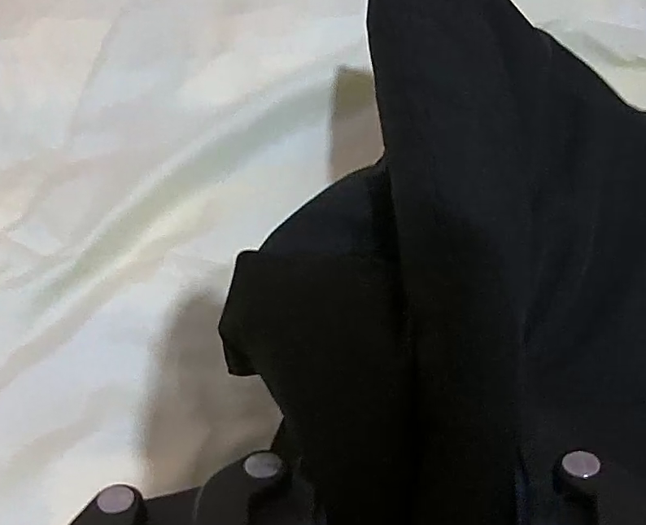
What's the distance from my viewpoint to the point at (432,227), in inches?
About 4 in.
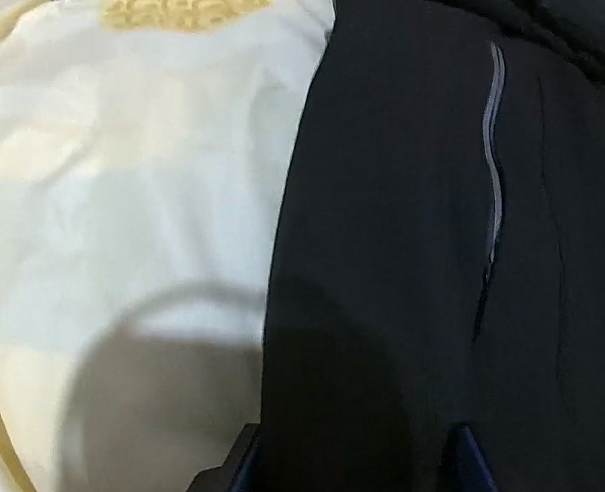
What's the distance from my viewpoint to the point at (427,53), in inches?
About 7 in.
